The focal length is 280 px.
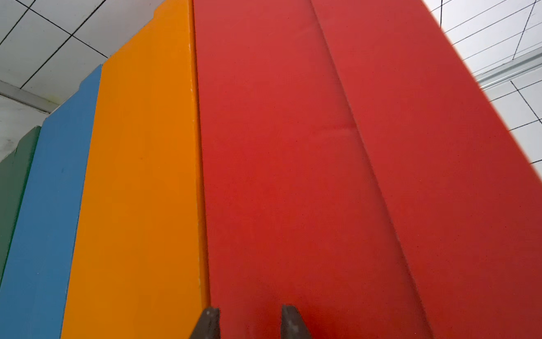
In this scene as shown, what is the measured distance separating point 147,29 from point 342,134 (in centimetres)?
20.8

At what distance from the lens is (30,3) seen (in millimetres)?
307

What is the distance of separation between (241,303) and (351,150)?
0.072m

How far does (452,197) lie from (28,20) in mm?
480

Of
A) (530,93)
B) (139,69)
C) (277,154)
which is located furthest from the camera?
(530,93)

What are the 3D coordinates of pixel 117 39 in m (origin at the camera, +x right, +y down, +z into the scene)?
(-0.230, -0.182, 0.382)

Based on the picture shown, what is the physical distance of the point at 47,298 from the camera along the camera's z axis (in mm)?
180

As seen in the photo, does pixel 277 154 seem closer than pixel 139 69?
Yes

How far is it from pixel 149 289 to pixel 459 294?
0.127 meters

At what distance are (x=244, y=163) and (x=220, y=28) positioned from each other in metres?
0.099

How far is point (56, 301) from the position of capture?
0.174m

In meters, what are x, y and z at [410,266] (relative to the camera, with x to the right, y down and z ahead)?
(0.042, 0.028, 0.091)

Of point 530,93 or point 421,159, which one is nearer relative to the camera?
point 421,159

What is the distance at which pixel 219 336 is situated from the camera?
0.089 metres

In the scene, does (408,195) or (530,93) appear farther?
(530,93)

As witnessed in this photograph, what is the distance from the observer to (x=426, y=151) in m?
0.099

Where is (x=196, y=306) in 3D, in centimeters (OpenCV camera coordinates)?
(-3.3, 5.6, 11.9)

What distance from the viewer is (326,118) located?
4.78 inches

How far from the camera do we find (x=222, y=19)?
0.599 ft

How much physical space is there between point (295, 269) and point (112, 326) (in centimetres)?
10.9

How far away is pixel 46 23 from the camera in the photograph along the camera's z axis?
332 mm

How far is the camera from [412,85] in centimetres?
10.8

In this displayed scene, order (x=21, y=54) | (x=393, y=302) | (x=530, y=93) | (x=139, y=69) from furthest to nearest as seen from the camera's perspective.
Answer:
(x=530, y=93), (x=21, y=54), (x=139, y=69), (x=393, y=302)
